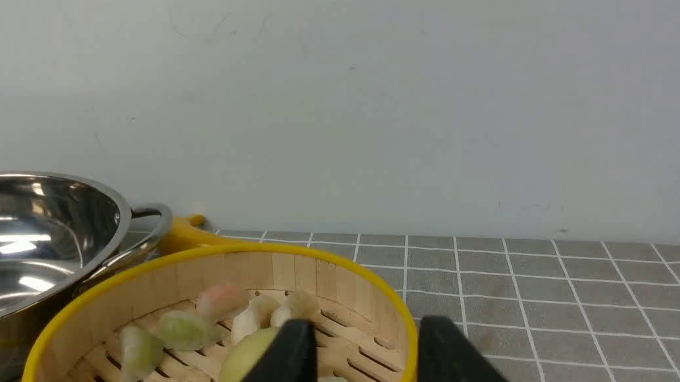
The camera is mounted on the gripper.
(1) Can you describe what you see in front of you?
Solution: A round, light wooden basket with a yellow rim sits in front of me, holding several pale green, pink and whitish items that look like vegetables or toy food. A shiny metal bowl or pot with a handle is on the left, with something yellow behind the basket. The surface is covered in grey tiles with light lines, and a plain pale wall stands behind it.
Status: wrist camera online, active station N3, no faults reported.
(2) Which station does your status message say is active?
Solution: Station N3
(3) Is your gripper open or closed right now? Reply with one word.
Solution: Open
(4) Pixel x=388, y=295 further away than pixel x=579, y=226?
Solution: no
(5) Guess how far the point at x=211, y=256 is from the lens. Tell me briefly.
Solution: About 0.443 m from the camera.
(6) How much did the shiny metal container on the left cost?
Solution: Can't tell from the photo.
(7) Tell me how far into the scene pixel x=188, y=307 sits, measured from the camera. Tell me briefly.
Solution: About 0.437 m.
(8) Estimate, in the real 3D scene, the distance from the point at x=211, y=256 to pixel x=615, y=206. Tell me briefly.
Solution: Roughly 0.381 m.
